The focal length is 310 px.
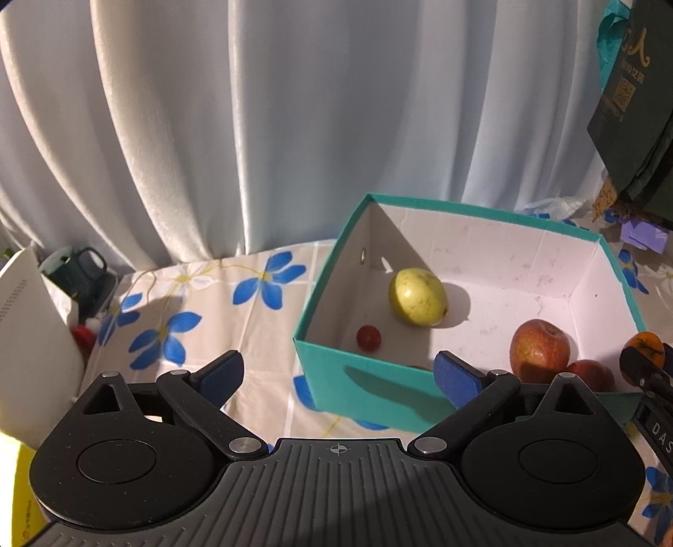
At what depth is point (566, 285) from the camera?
1.055 feet

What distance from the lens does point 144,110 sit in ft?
0.873

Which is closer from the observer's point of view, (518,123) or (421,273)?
(421,273)

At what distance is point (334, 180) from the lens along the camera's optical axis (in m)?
0.410

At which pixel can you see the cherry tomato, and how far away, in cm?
[369,338], 31.2 cm

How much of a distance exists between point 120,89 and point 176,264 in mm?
288

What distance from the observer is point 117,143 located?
0.313 m

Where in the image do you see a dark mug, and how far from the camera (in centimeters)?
(78, 269), 36.9 centimeters

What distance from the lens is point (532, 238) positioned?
0.994 feet

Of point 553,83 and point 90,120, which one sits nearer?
point 90,120

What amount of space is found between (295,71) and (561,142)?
44.6 centimetres

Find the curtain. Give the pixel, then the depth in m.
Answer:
[253,126], 0.315 m

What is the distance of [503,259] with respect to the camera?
33.5cm

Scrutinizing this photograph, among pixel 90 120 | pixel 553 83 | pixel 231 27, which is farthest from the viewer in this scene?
pixel 553 83

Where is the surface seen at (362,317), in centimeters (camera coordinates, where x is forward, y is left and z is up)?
(34.8, -2.9, -4.4)

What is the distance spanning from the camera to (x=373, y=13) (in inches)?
10.42

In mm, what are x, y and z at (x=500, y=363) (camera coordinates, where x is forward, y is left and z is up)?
(286, -170, -89)

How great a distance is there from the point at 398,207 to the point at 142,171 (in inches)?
12.21

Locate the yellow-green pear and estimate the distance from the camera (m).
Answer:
[417, 297], 0.296 m

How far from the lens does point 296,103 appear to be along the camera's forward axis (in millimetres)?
317

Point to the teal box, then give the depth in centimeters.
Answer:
[362,375], 19.9 centimeters

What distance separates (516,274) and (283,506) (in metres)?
0.379

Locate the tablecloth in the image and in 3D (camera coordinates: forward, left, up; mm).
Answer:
(202,303), at (382, 174, -34)
